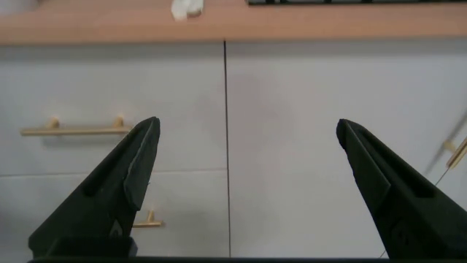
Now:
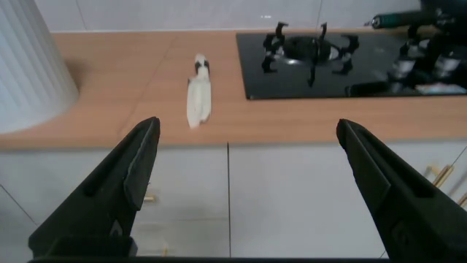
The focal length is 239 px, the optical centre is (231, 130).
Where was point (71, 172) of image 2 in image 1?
[16, 106]
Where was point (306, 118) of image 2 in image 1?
[328, 25]
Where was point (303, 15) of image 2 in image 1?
out of view
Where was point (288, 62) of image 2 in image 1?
out of view
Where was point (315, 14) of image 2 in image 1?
out of view
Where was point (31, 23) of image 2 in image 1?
out of view
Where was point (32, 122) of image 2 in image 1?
out of view
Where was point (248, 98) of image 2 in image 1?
[249, 5]
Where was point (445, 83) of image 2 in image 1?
out of view
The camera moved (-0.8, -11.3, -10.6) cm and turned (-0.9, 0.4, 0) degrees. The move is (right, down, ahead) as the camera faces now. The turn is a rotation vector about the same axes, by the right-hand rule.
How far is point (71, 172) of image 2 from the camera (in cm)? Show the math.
In image 1: (16, 106)
Lens distortion: small
With the camera's turn undone = (16, 106) rotated by (0.9, -0.4, 0) degrees = (13, 102)
Shift in y = 102 − 172 = -70 px
Pixels from centre = 102 − 130 = -28 px
Depth = (focal length × move down − pixels from centre × move ahead) ÷ shift = (239 × (-11.3) − (-28) × (-10.6)) ÷ (-70) = (-2700.7 − 296.8) ÷ (-70) = -2997.5 ÷ (-70) = 42.8 cm
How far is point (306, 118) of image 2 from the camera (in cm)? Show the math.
In image 1: (328, 25)
Lens distortion: small
With the camera's turn undone = (328, 25) rotated by (0.9, -0.4, 0) degrees = (327, 21)
Shift in y = 21 − 118 = -97 px
Pixels from centre = 21 − 130 = -109 px
Depth = (focal length × move down − pixels from centre × move ahead) ÷ shift = (239 × (-11.3) − (-109) × (-10.6)) ÷ (-97) = (-2700.7 − 1155.4) ÷ (-97) = -3856.1 ÷ (-97) = 39.8 cm
